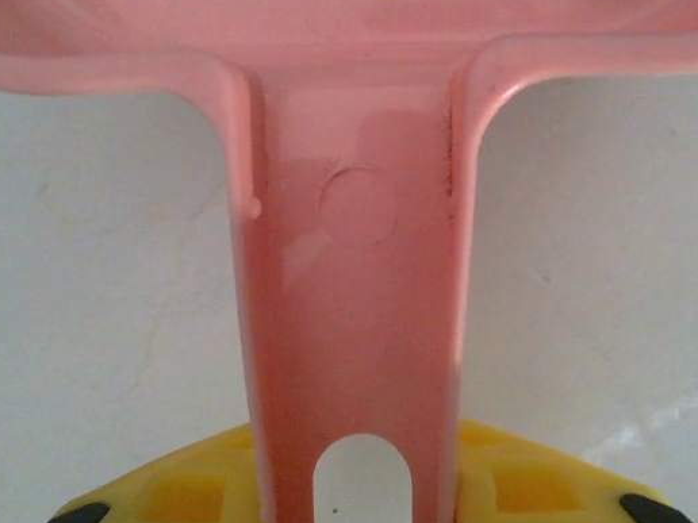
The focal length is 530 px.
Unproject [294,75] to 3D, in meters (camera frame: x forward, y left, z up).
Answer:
(0.064, 0.007, 0.023)

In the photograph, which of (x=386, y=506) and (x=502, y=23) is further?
(x=386, y=506)

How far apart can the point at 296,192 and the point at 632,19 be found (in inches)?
2.46

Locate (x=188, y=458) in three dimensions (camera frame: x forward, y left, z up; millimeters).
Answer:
(79, 24, -29)

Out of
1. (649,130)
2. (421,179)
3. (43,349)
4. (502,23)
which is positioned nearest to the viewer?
(421,179)

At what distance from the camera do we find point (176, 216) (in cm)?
14.2

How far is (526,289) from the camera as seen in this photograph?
12.7 cm

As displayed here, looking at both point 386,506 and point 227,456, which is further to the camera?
point 386,506

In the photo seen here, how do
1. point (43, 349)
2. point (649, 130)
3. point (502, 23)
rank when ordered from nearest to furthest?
point (502, 23) < point (649, 130) < point (43, 349)

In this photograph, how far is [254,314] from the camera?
65 mm

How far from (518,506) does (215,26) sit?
0.293 feet

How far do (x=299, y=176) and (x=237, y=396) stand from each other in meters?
0.09

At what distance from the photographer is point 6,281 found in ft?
0.50

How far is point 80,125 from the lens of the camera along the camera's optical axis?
0.478 ft

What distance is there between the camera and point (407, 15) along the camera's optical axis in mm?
89

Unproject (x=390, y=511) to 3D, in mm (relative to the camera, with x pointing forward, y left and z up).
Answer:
(135, -10, -63)

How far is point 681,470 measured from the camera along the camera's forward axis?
0.12 m

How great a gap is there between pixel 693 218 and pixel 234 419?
0.402 feet

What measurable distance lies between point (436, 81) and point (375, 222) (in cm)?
1.8

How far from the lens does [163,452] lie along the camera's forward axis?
14.5cm

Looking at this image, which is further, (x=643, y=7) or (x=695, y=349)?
(x=695, y=349)

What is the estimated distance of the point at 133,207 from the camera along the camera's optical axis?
14.4cm

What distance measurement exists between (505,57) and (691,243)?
3.65 inches
